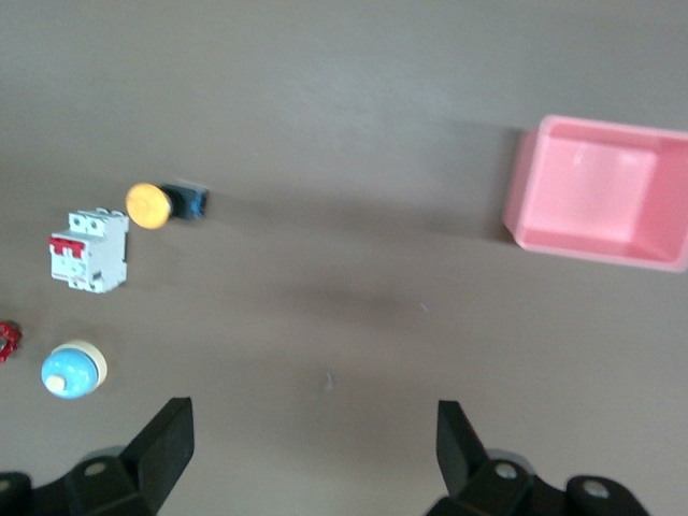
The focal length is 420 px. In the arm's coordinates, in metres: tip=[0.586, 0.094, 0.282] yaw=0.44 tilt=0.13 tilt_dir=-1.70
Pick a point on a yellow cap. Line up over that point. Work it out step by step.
Yellow cap: at (148, 206)
Going straight down, the gripper lands at: (352, 255)
Gap right in the image ~ -0.172 m
Gap up in the image ~ 0.062 m
Image right, in the arm's axes = (cos(yaw), sin(yaw)) = (cos(0.44), sin(0.44)) = (0.905, 0.426)
Image up, in the arm's axes = (-sin(yaw), cos(yaw)) = (-0.426, 0.905)
Move = gap right * image right + gap up * image up = -0.172 * (0.905, 0.426) + 0.062 * (-0.426, 0.905) = (-0.182, -0.017) m
New position = tip + move = (0.586, 0.094) + (-0.182, -0.017) = (0.404, 0.077) m
Distance to move = sqrt((-0.182)**2 + (-0.017)**2) = 0.183 m
Lined up already (within 0.02 m)? 0.183 >= 0.02, so no
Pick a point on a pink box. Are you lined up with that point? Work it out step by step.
Pink box: at (598, 192)
Going straight down, the gripper lands at: (352, 255)
Gap right in the image ~ 0.246 m
Gap up in the image ~ 0.064 m
Image right, in the arm's axes = (cos(yaw), sin(yaw)) = (cos(0.44), sin(0.44)) = (0.905, 0.426)
Image up, in the arm's axes = (-sin(yaw), cos(yaw)) = (-0.426, 0.905)
Move = gap right * image right + gap up * image up = 0.246 * (0.905, 0.426) + 0.064 * (-0.426, 0.905) = (0.195, 0.163) m
New position = tip + move = (0.586, 0.094) + (0.195, 0.163) = (0.781, 0.257) m
Distance to move = sqrt(0.195**2 + 0.163**2) = 0.254 m
Lined up (within 0.02 m)? 0.254 >= 0.02, so no
